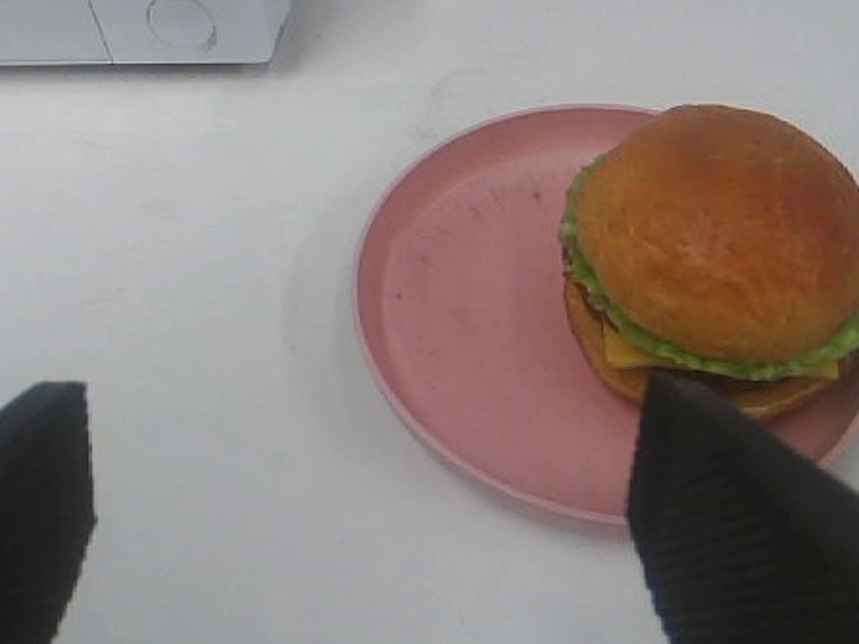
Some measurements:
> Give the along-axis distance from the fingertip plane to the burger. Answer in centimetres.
approximately 18.9cm
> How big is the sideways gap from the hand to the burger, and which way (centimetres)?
12.4cm right
